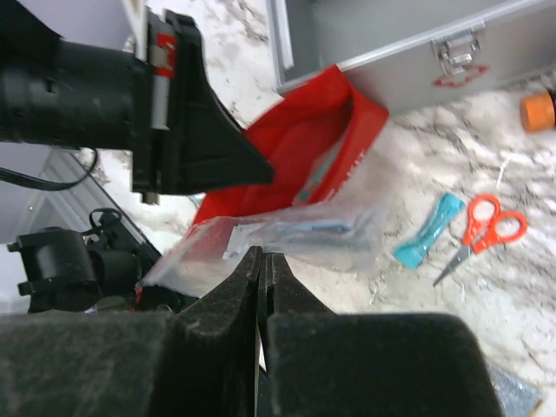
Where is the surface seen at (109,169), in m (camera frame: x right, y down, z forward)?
(-0.260, -0.062, 0.522)

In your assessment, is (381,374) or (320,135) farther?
(320,135)

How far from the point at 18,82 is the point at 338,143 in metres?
0.203

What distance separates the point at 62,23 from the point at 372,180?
48.8 cm

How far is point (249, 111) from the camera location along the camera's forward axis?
1.343 ft

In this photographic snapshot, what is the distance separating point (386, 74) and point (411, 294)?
19.3 centimetres

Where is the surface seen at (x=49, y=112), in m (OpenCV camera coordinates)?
(-0.115, -0.049, 0.169)

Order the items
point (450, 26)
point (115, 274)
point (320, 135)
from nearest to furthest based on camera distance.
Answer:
point (450, 26), point (320, 135), point (115, 274)

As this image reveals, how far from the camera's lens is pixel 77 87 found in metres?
0.169

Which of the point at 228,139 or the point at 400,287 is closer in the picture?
the point at 228,139

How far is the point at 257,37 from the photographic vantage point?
41.2 cm

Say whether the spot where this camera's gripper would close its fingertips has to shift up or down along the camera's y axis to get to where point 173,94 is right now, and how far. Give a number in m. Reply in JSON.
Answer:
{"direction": "up", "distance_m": 0.078}

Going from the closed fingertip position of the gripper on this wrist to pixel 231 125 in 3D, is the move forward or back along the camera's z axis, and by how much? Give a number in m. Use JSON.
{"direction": "forward", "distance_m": 0.067}

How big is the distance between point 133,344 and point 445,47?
24.7cm

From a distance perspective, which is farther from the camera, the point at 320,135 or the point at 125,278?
the point at 125,278

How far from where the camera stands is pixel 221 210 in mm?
265

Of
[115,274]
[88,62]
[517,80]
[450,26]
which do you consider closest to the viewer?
[88,62]

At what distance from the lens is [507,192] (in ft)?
0.933

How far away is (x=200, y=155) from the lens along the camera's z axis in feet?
0.735

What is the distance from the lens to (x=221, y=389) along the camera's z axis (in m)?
0.053

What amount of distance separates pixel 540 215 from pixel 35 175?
720 mm

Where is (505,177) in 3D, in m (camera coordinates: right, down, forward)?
(0.191, -0.027, 0.286)

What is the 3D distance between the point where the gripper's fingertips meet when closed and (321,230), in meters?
0.046

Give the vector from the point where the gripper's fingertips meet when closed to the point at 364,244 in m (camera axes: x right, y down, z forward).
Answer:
(0.052, 0.000, 0.035)

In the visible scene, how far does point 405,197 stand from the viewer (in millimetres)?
322

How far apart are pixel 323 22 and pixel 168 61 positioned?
0.264 metres

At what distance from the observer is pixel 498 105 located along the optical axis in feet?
0.958
